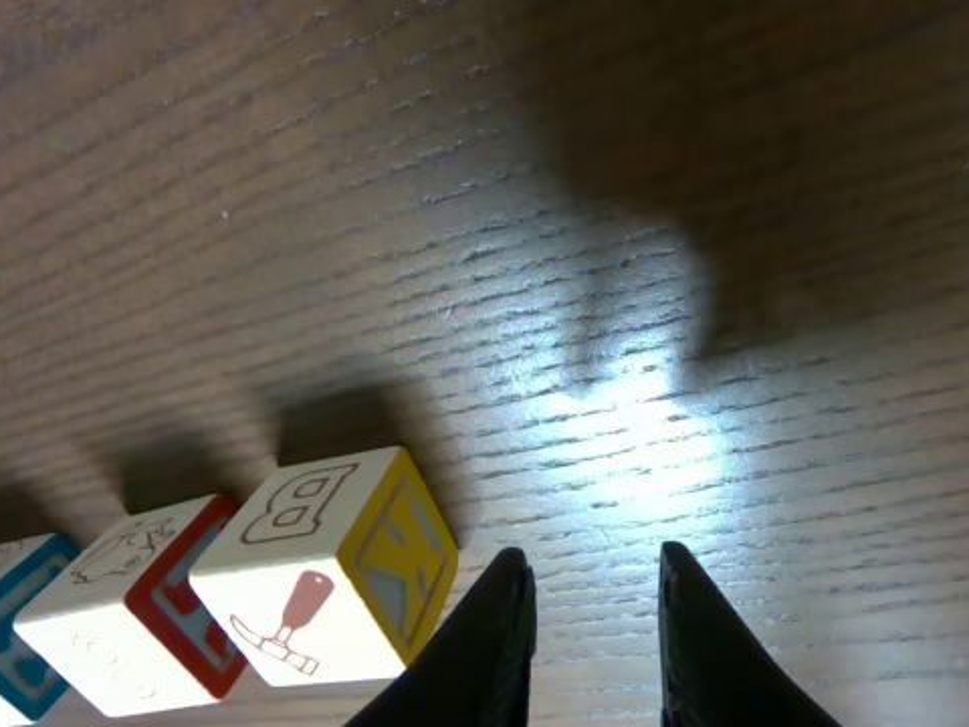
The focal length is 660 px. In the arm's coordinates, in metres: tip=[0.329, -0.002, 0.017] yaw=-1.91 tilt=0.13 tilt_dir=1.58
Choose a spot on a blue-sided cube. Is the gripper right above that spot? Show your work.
Blue-sided cube: pixel (3, 687)
Where the gripper would land: (601, 475)
Offset right in the image ≈ -0.123 m
Offset up in the image ≈ -0.049 m
Image right, in the arm's axes = (cos(yaw), sin(yaw)) = (cos(-1.91), sin(-1.91)) = (-0.333, -0.943)
Image up, in the arm's axes = (-sin(yaw), cos(yaw)) = (0.943, -0.333)
Move = offset right · image right + offset up · image up = -0.123 · (-0.333, -0.943) + (-0.049) · (0.943, -0.333) = (-0.005, 0.132) m
Goal = tip + move = (0.329, -0.002) + (-0.005, 0.132) = (0.324, 0.130) m
Distance to move = √((-0.005)² + 0.132²) = 0.132 m
Lined up (within 0.02 m)? 0.132 ≥ 0.02, so no
